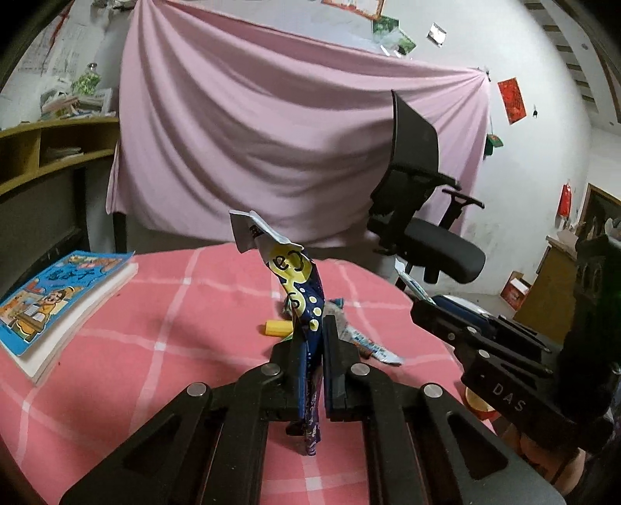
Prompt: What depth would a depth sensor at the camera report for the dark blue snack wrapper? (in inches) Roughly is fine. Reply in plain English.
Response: The distance between the lens and the dark blue snack wrapper is 4in.

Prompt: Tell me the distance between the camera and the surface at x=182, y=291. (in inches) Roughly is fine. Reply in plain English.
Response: Seen from the camera, the surface at x=182, y=291 lies at a depth of 9in.

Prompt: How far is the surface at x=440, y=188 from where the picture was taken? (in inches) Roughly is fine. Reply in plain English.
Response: In camera coordinates, the surface at x=440, y=188 has a depth of 41in.

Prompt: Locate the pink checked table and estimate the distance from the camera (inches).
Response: x=163, y=310, 7in

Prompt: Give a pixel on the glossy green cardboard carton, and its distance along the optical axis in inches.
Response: I can't spot any glossy green cardboard carton.

